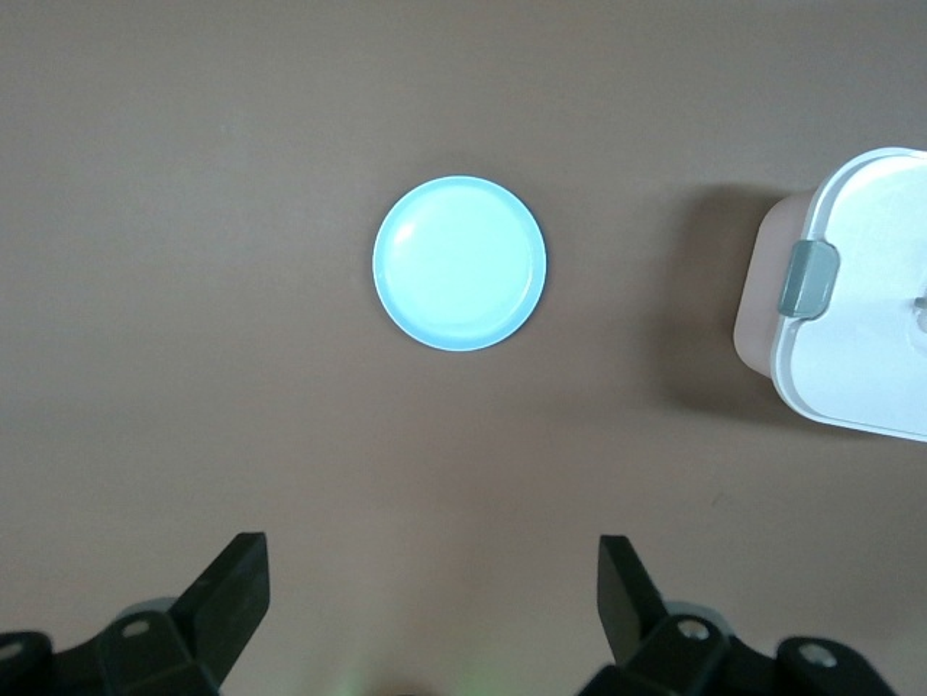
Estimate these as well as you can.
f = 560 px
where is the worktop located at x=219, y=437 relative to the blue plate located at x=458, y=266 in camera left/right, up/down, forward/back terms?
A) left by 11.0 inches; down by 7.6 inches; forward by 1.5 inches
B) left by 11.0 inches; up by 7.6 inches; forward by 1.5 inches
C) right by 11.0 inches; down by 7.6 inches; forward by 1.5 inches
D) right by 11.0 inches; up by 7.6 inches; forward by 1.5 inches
A
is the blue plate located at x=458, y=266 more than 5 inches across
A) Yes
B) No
A
